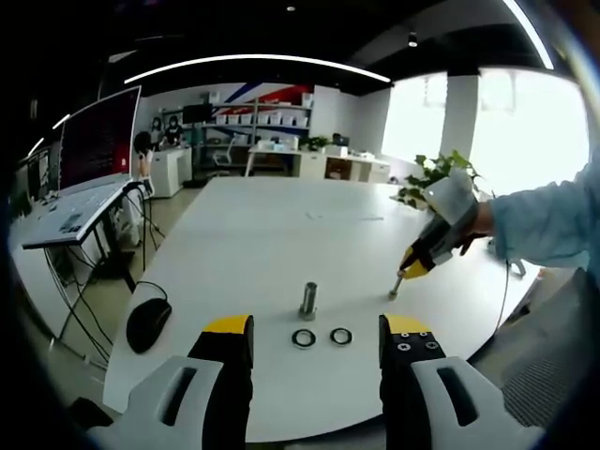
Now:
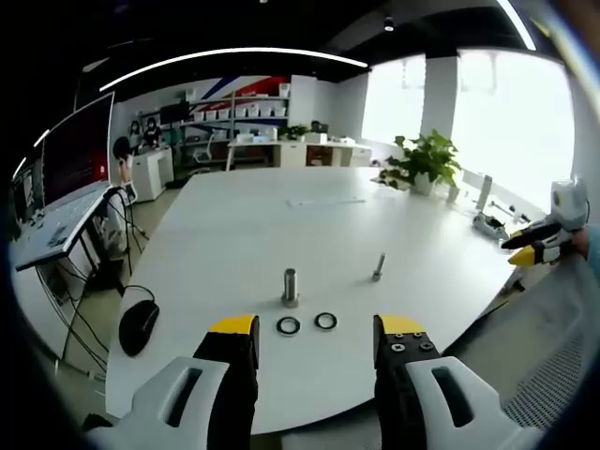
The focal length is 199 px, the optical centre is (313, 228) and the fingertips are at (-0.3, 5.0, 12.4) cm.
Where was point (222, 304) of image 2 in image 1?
[237, 310]
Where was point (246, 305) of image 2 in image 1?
[261, 314]
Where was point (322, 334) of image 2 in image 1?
[336, 349]
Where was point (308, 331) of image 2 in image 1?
[323, 345]
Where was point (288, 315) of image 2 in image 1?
[304, 327]
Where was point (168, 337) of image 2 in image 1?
[178, 337]
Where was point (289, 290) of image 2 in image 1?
[308, 303]
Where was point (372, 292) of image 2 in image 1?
[387, 310]
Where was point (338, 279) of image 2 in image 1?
[355, 296]
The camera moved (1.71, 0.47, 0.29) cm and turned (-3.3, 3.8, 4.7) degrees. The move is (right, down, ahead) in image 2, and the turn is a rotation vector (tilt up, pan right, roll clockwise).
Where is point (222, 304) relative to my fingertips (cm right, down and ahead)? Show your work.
Match in image 1: (237, 310)
Lens distortion: too large to triangulate
Estimated depth ≈ 29.1 cm
Right of the camera ≈ -15.2 cm
Down from the camera ≈ 12.8 cm
Offset = (right, down, depth) − fingertips = (-15.2, 12.8, 29.1) − (-0.3, 5.0, 12.4) = (-14.9, 7.8, 16.7) cm
Would closing now pinch that exact spot? no
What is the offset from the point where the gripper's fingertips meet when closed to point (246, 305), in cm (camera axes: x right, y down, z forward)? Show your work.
Match in image 1: (261, 314)
Lens distortion: small
Without the rotation = (261, 314) rotated by (3.3, -3.8, -4.7) degrees = (255, 307)
Parallax in x = 255 − 246 = 9 px, too small to triangulate
Estimated depth ≈ 29.7 cm
Right of the camera ≈ -11.1 cm
Down from the camera ≈ 12.7 cm
Offset = (right, down, depth) − fingertips = (-11.1, 12.7, 29.7) − (-0.3, 5.0, 12.4) = (-10.8, 7.7, 17.3) cm
Would closing now pinch that exact spot? no
